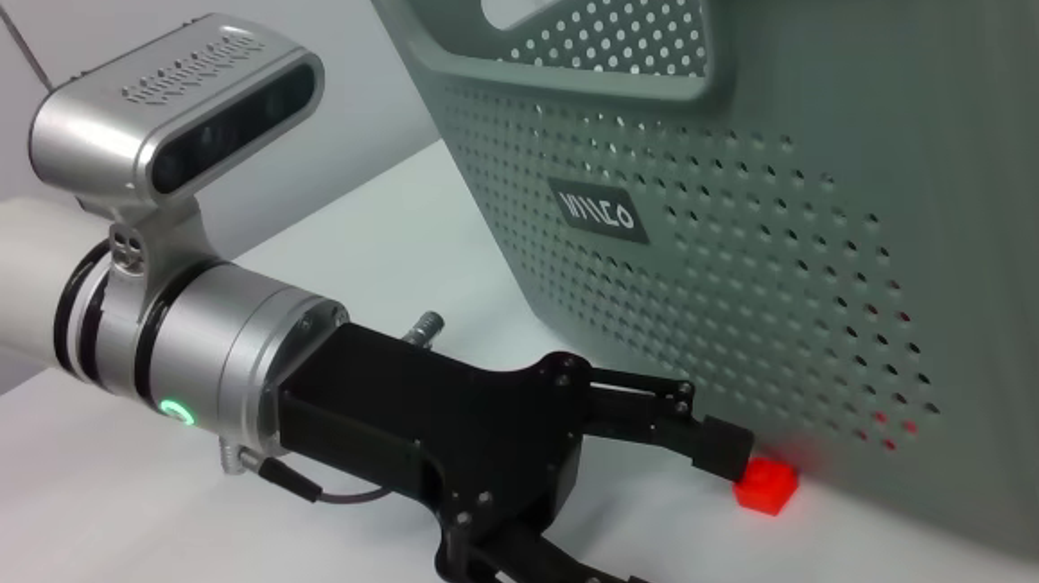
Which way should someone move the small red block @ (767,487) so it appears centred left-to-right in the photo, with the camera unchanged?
Left
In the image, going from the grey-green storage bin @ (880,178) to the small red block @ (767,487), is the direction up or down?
Down
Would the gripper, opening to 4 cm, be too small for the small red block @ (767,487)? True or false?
False
